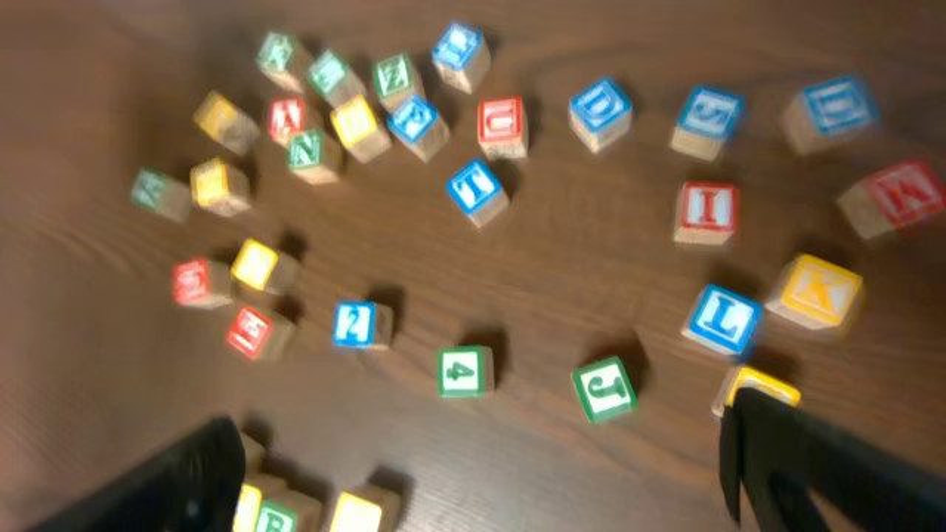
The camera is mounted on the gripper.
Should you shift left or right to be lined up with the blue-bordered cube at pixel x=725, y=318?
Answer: right
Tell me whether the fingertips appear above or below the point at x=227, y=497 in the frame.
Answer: above
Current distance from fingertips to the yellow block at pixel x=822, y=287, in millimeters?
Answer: approximately 252mm
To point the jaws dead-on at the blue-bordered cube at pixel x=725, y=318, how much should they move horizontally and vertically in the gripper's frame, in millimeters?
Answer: 143mm to the right, then 68mm down
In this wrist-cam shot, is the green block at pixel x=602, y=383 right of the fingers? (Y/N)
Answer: Y
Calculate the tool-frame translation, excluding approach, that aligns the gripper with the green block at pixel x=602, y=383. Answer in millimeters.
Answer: 77mm to the right, then 109mm down
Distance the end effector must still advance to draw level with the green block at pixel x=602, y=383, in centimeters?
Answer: approximately 15.5cm
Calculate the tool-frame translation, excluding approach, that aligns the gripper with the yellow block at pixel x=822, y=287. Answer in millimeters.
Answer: 191mm to the right, then 47mm down
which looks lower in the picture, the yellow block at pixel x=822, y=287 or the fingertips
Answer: the fingertips
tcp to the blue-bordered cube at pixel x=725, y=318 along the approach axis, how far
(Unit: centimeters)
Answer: approximately 16.1cm
